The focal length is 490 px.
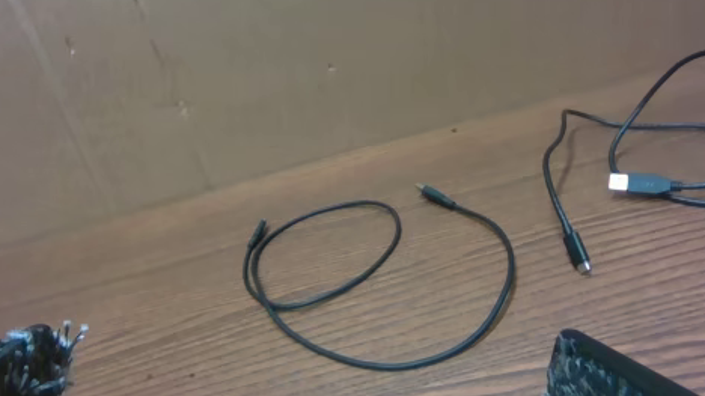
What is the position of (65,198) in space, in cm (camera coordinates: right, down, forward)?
(-39.1, 0.1, 63.6)

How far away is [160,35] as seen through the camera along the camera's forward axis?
0.551 metres

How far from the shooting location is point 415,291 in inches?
14.86

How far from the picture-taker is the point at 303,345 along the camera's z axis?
1.171 ft

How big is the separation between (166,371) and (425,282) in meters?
0.209

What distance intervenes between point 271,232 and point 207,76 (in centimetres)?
21.9

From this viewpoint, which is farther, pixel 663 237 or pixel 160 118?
pixel 160 118

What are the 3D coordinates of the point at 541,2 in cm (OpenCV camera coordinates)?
(21.6, -22.5, 56.6)

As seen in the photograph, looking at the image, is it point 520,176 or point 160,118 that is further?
point 160,118

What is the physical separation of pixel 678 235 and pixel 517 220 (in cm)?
10.9

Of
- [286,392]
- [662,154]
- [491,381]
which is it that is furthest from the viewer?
[662,154]

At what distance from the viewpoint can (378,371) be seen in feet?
1.056

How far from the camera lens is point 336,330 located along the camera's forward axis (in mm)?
362

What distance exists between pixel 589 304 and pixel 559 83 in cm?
36.8

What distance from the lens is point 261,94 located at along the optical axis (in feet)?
1.944

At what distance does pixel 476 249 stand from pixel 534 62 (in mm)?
308

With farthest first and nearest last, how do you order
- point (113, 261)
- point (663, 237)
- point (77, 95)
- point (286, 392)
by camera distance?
point (77, 95) > point (113, 261) > point (663, 237) > point (286, 392)

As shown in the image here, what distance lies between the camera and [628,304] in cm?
32.1

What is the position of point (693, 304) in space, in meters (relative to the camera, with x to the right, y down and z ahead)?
(0.203, 0.063, 0.310)

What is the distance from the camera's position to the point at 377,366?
1.062 ft

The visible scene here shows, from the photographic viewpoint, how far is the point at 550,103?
1.984 ft

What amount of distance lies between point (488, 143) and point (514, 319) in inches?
10.59
